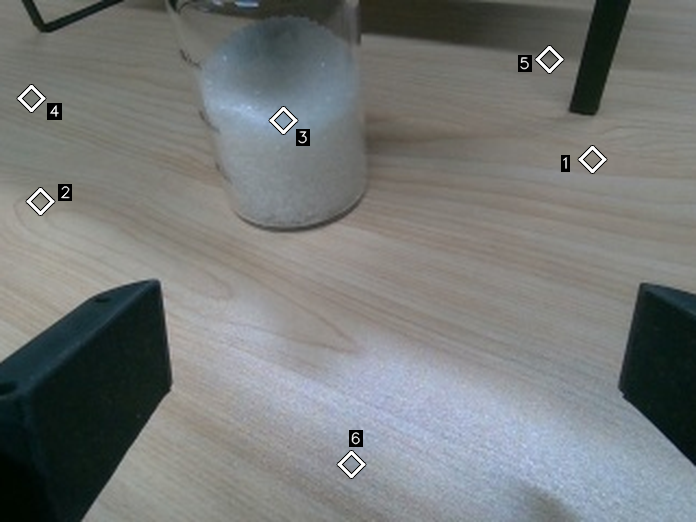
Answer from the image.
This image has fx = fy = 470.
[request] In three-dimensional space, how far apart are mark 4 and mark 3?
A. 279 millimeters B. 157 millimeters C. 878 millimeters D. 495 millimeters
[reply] A.
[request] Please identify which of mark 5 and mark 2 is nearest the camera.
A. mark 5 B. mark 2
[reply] B.
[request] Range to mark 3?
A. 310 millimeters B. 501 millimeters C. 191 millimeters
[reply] C.
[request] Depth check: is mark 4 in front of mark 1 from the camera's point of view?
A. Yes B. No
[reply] B.
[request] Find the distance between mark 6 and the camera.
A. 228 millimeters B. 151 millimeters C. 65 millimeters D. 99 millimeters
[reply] B.
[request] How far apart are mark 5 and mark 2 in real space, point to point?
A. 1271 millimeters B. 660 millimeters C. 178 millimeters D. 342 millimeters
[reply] D.
